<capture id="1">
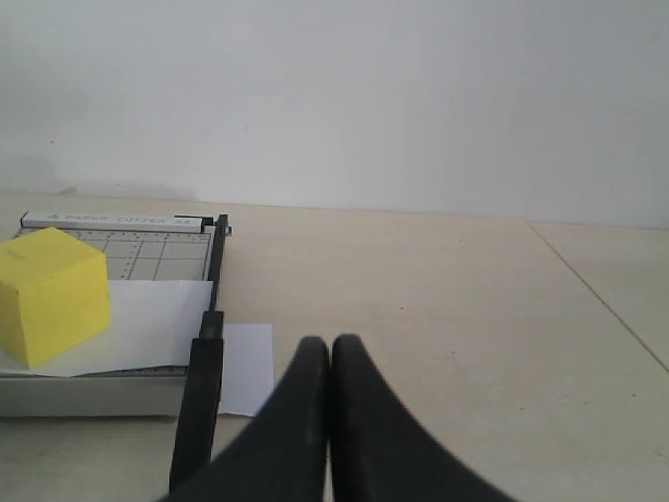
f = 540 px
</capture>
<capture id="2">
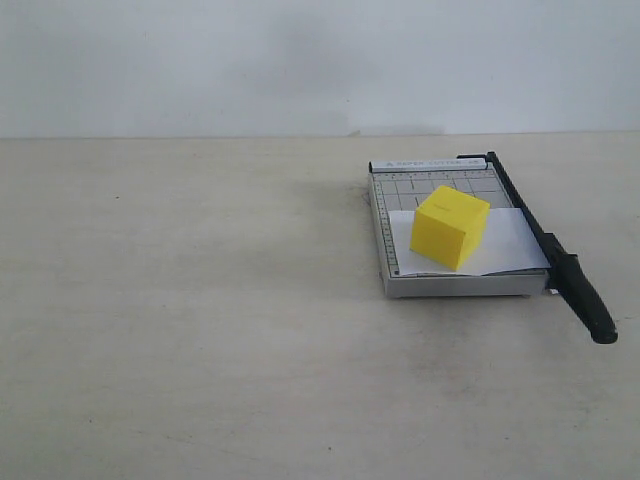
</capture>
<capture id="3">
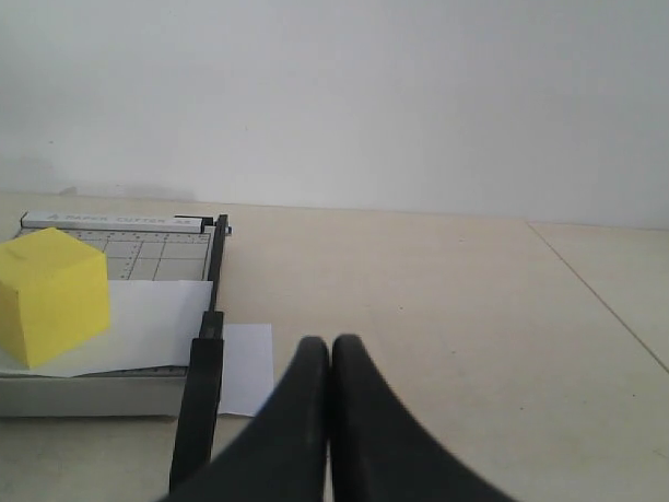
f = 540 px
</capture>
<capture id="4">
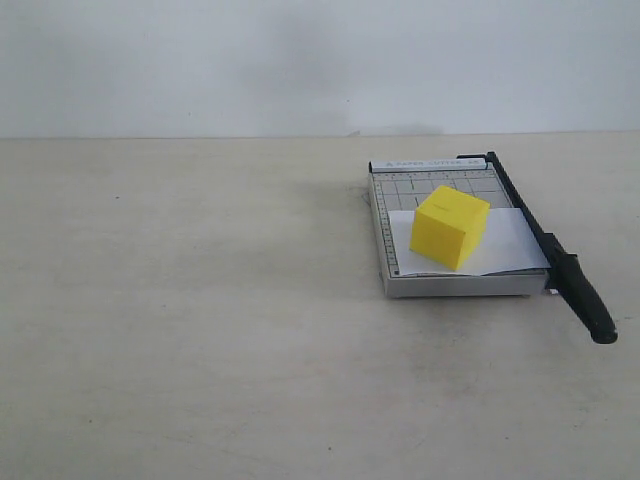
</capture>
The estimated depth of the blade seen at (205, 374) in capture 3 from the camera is 328 mm.
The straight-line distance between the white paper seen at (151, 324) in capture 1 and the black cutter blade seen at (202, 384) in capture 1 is 103 mm.
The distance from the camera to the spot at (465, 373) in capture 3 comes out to 453 mm.
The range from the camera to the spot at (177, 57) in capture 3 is 587 mm.
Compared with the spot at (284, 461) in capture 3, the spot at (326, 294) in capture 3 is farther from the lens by 458 mm.
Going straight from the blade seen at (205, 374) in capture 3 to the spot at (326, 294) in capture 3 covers 217 mm.
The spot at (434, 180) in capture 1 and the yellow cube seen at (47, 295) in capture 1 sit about 481 mm from each other.
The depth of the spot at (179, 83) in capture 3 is 602 mm.
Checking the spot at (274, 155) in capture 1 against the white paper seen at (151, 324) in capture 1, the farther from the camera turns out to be the spot at (274, 155) in capture 1.
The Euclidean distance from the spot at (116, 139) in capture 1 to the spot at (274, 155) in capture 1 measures 186 mm.
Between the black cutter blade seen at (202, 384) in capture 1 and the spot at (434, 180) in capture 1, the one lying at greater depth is the spot at (434, 180) in capture 1.
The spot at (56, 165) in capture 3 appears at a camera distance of 643 mm.
